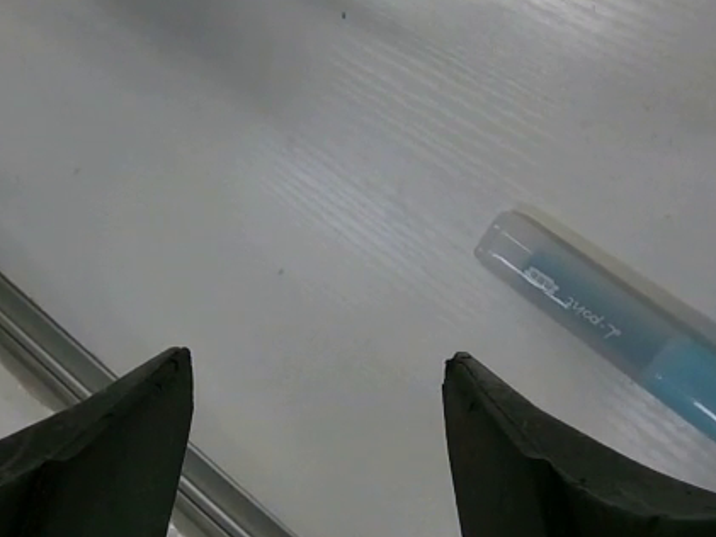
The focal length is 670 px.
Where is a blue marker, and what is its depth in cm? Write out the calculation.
Location: (706, 386)
Opposite edges: (616, 363), (656, 310)
Span in the image = sqrt((656 - 616)^2 + (363 - 310)^2) = 66 px
Real span: about 2.3 cm
Distance from the camera = focal length * real span / span in the image = 670 * 2.3 / 66 = 23.3 cm
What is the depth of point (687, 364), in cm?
22.1
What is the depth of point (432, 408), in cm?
29.5
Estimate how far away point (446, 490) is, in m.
0.304
